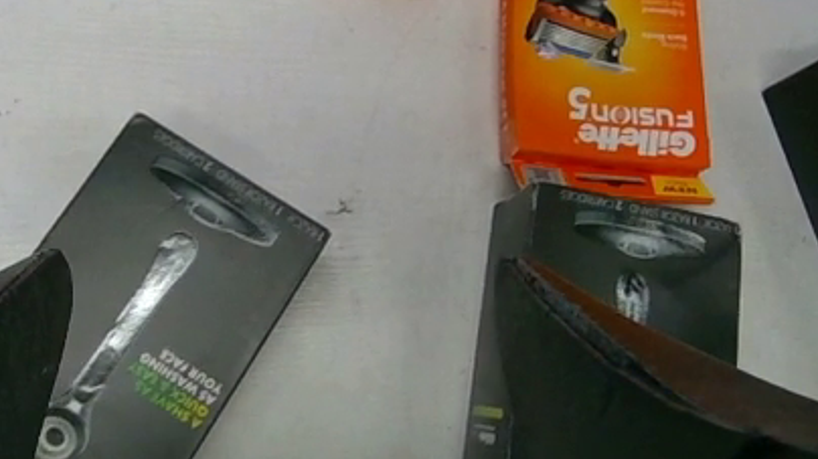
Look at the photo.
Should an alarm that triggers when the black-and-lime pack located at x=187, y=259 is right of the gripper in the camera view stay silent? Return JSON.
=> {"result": "yes"}
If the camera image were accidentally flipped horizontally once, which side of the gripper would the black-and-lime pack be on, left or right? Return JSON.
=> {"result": "right"}
